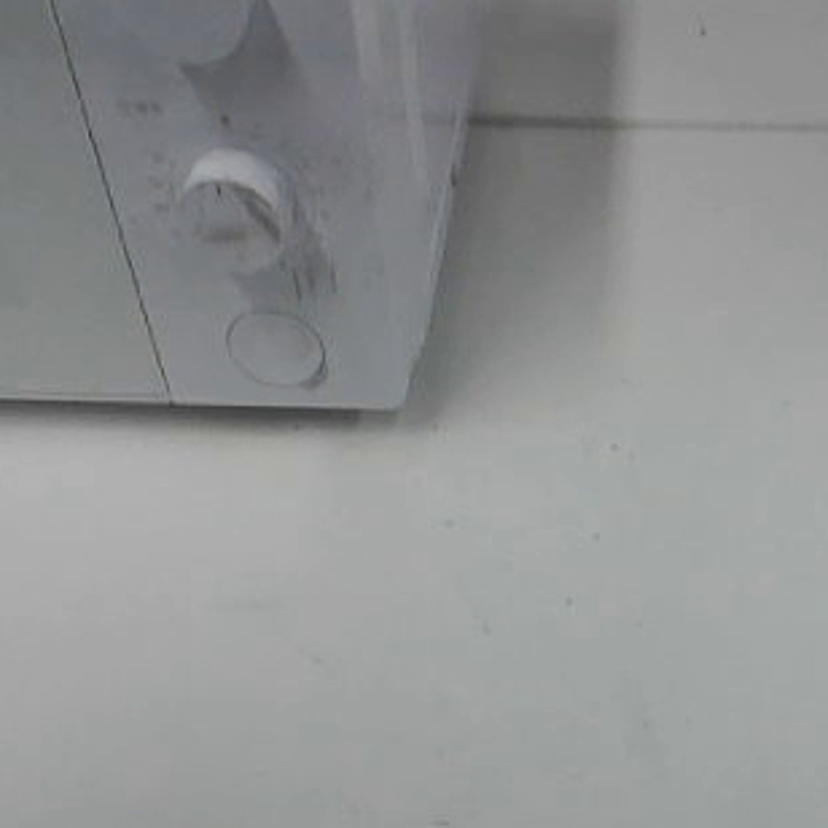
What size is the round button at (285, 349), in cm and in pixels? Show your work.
True span ≈ 3.6 cm
Edge pixels: (229, 349), (323, 349)
Span in pixels = 323 − 229 = 94 px
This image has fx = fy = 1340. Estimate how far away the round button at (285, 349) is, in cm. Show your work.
Depth = focal length × true span / span in pixels = 1340 × 3.6 / 94 = 51.3 cm
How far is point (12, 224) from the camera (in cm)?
47.6
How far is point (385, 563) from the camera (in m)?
0.501
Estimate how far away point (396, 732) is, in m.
0.449
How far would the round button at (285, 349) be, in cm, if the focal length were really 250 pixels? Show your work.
Depth = focal length × true span / span in pixels = 250 × 3.6 / 94 = 9.6 cm
